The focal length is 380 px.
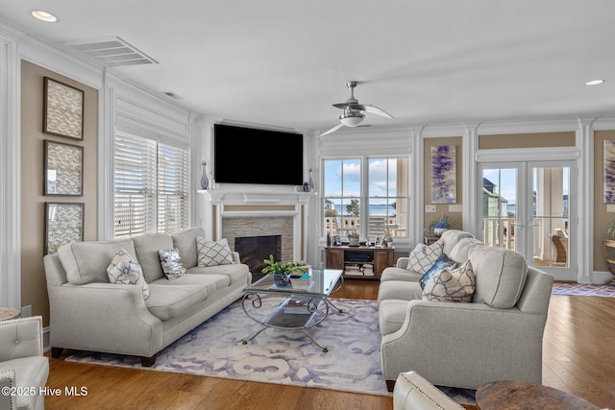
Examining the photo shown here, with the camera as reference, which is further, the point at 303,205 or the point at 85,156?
the point at 303,205

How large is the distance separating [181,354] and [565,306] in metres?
4.42

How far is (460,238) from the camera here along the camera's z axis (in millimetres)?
3979

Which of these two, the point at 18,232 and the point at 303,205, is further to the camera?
the point at 303,205

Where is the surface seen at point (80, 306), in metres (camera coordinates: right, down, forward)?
(-1.78, 0.80, 2.96)

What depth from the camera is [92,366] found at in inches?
113

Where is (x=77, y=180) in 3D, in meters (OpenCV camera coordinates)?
(-2.16, -0.23, 3.55)

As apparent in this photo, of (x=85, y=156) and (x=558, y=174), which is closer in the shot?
(x=85, y=156)

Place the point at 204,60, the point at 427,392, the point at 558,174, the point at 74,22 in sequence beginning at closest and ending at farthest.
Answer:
the point at 427,392 → the point at 74,22 → the point at 204,60 → the point at 558,174

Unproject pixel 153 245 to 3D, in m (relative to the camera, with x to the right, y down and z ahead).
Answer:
(-1.68, 0.44, 4.11)

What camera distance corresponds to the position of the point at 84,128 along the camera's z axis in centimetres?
363

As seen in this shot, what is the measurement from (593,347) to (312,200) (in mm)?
4522

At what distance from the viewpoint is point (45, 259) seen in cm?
304

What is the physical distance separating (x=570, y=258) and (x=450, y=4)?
208 inches

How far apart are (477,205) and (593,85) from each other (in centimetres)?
244

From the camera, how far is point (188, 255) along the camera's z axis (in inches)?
181

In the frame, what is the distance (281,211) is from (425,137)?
109 inches

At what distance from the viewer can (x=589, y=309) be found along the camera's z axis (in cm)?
445

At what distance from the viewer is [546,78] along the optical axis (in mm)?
4016

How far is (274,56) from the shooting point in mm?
3416

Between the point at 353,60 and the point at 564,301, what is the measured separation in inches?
161

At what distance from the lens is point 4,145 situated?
2877 mm

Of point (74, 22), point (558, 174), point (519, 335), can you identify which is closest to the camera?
point (519, 335)
